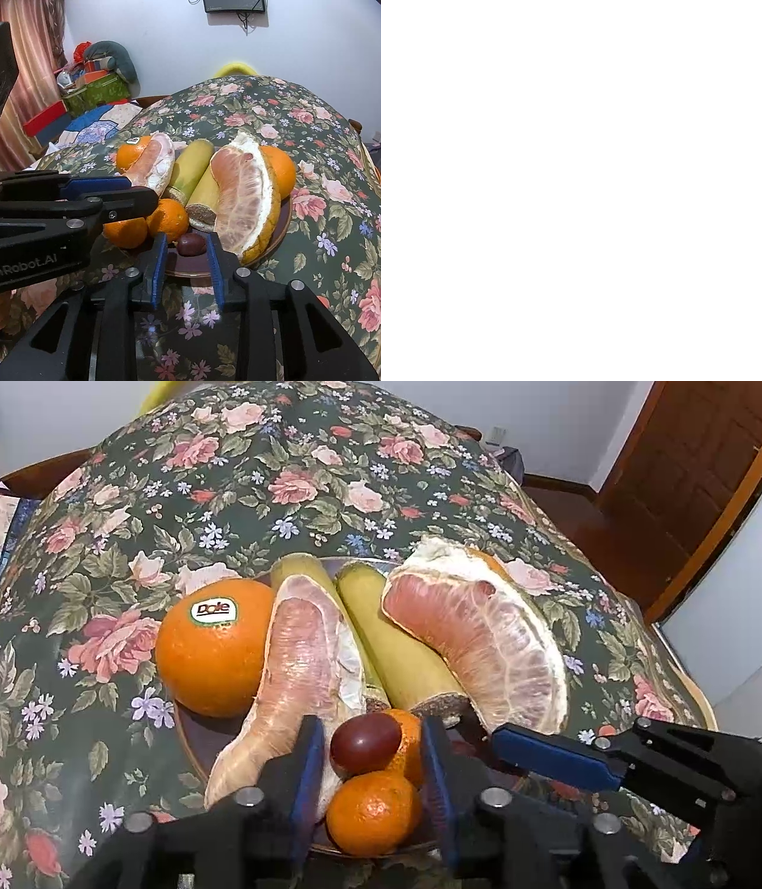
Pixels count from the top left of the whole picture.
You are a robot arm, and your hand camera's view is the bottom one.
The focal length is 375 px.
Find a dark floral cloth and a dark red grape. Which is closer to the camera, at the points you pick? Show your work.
Dark floral cloth: at (264, 483), depth ≈ 31.6 cm
Dark red grape: at (365, 743), depth ≈ 11.9 cm
Compare the depths: 11.9 < 31.6
Answer: dark red grape
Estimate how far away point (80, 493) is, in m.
0.320
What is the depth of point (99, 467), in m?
0.349
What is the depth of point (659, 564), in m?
1.553
